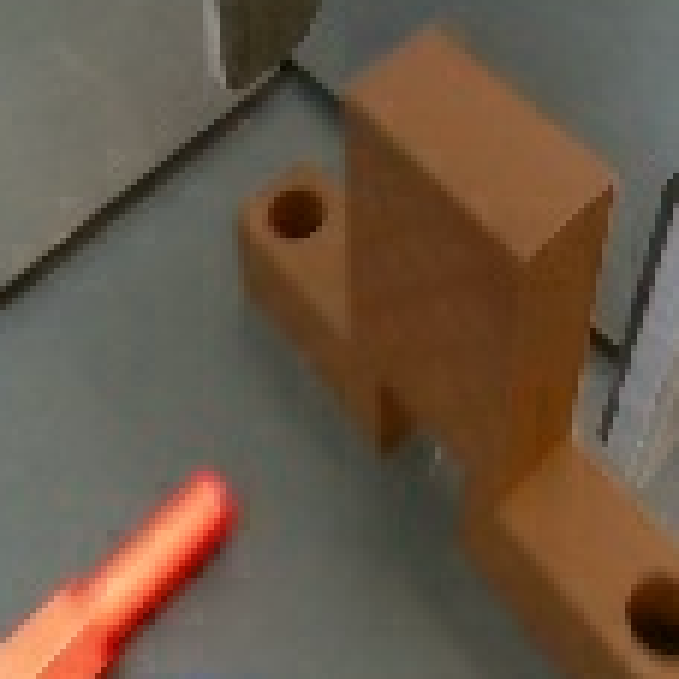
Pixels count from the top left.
Of point column 521, row 676 and point column 151, row 473, the shallower in depth is point column 521, row 676.
The picture puts point column 396, row 396 at a depth of 28.4 centimetres.
Judging by eye, point column 390, row 306 is 24.9 centimetres from the camera.
